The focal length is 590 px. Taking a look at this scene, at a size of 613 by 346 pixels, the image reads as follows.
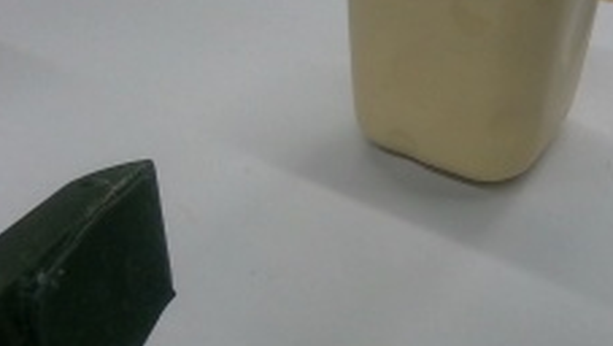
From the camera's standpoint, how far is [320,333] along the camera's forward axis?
0.623ft

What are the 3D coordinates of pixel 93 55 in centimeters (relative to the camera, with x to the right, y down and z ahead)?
(-12.0, -6.7, 35.9)

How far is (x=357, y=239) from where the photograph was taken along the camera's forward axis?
0.729 ft

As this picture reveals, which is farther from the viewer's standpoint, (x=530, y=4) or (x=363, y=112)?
(x=363, y=112)

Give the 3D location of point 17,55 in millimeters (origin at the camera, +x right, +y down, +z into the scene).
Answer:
(-164, -67, 365)

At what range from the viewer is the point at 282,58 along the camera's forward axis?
13.46 inches

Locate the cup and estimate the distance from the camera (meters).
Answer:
(476, 28), 0.194 meters

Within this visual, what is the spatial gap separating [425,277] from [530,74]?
3.19 inches

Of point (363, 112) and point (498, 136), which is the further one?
point (363, 112)

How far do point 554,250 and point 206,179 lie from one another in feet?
0.478

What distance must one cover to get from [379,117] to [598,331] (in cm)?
12.0

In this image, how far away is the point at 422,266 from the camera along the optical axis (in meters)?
0.207

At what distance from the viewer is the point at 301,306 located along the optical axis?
19.9cm

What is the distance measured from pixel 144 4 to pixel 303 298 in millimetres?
282

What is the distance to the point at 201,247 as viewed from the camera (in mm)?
227

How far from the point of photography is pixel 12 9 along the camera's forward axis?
1.374ft

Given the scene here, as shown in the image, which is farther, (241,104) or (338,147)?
(241,104)

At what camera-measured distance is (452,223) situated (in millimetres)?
223
